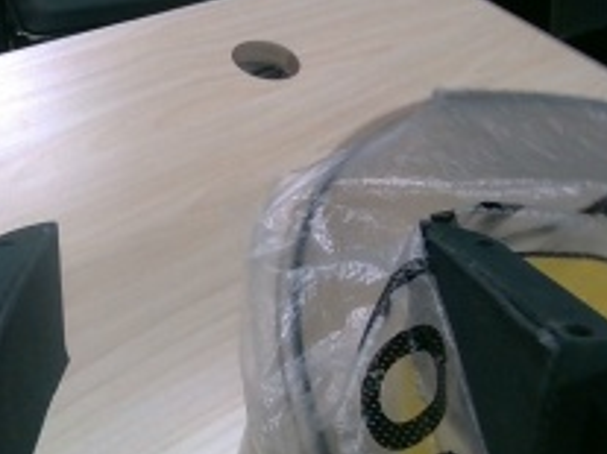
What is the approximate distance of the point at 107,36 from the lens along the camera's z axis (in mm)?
432

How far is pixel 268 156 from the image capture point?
0.387 m

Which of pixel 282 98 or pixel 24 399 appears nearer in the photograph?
pixel 24 399

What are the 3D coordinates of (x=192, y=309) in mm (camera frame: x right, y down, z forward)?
(-53, 39, 297)

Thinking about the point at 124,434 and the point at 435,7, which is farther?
the point at 435,7

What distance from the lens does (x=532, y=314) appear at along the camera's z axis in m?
0.076

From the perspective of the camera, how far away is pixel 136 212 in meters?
0.329

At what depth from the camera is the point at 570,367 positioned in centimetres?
7.1

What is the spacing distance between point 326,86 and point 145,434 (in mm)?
285

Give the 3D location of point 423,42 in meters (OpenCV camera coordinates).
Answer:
(0.091, -0.145, 0.528)

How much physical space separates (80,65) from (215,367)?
0.236 metres

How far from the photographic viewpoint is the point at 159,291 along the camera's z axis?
0.299 m

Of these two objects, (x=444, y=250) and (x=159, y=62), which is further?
(x=159, y=62)

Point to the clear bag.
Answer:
[376,314]

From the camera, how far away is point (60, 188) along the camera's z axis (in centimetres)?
32.6

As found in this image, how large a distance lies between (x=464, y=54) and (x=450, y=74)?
0.122 feet

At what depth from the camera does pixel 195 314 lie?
0.967ft
